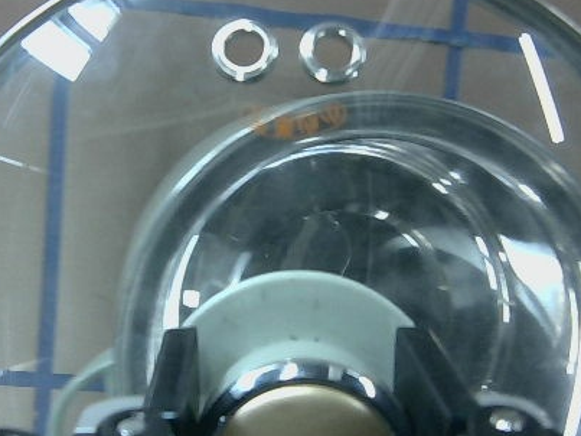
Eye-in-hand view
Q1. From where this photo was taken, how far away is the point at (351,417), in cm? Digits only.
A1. 12.9

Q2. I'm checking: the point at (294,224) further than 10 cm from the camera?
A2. yes

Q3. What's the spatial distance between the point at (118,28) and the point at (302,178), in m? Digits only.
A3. 0.069

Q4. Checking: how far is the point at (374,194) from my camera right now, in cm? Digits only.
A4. 19.4

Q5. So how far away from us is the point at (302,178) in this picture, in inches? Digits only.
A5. 7.5

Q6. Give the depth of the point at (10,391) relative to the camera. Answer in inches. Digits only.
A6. 15.6

